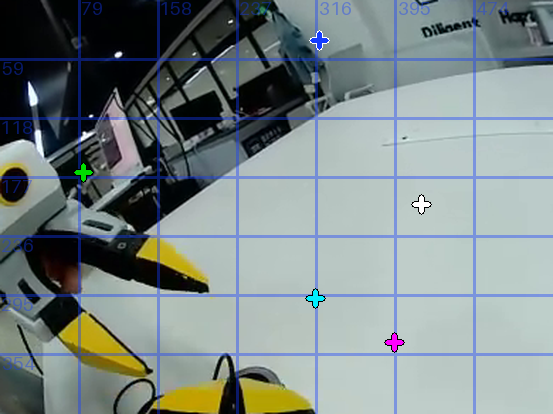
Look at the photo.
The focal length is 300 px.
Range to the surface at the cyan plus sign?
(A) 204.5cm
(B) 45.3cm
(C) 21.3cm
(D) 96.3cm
(C) 21.3cm
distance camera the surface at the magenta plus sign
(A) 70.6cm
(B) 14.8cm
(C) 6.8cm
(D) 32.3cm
(B) 14.8cm
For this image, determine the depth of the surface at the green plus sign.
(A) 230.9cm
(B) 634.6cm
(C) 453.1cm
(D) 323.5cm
(D) 323.5cm
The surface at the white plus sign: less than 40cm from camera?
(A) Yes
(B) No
(A) Yes
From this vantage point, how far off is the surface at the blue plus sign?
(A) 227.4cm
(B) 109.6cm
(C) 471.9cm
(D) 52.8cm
(A) 227.4cm
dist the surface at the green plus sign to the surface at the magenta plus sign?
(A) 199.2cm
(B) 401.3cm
(B) 401.3cm
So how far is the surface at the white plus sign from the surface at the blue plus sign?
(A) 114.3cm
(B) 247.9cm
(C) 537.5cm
(B) 247.9cm
